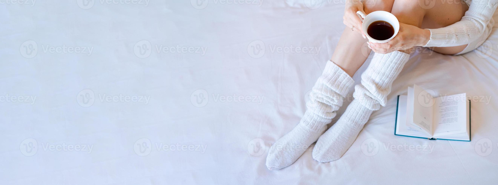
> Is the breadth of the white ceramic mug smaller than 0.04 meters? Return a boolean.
false
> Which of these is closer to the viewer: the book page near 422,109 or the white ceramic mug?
the white ceramic mug
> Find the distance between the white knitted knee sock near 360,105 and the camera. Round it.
1.4 meters
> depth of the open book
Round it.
1.4 meters
